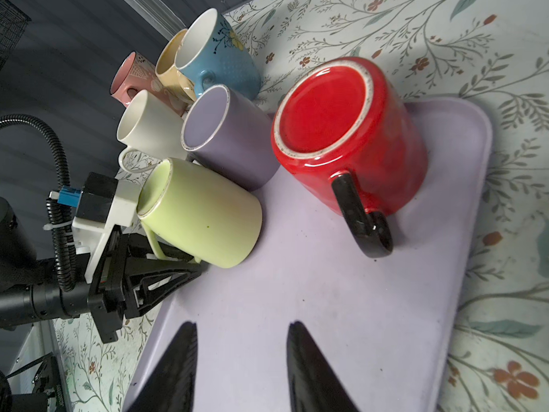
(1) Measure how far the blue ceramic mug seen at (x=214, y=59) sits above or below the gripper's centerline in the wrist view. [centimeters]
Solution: up 6.4cm
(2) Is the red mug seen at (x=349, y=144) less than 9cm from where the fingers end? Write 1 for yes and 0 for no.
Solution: 0
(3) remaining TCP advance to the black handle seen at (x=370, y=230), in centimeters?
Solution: about 7.1cm
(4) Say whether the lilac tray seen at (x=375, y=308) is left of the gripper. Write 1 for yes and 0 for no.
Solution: 0
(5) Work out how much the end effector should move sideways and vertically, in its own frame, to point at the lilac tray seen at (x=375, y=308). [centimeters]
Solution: right 9.4cm, then down 7.0cm
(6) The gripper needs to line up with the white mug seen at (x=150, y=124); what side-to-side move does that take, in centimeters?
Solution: left 12.6cm
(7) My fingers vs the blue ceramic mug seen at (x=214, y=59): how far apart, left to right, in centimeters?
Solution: left 2.9cm
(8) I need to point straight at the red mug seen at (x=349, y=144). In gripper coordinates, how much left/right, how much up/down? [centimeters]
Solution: right 6.2cm, then up 3.6cm
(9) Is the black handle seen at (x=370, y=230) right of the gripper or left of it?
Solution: right
